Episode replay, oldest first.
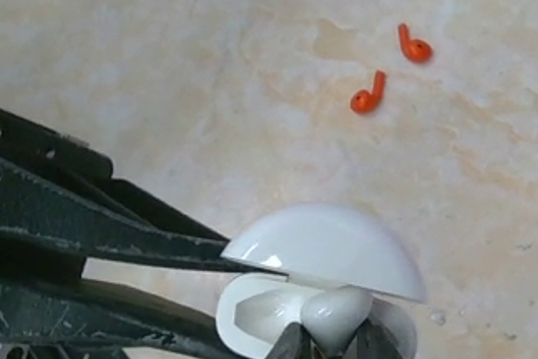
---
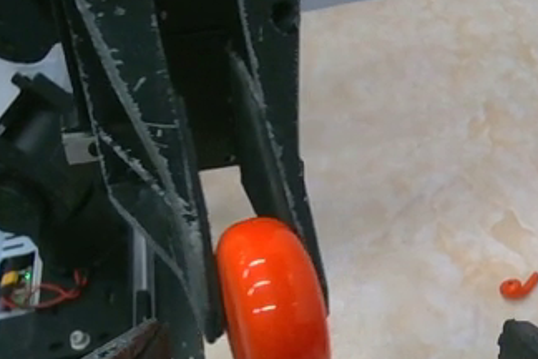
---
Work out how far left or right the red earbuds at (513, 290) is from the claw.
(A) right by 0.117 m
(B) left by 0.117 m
A
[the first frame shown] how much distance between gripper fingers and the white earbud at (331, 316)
0.011 m.
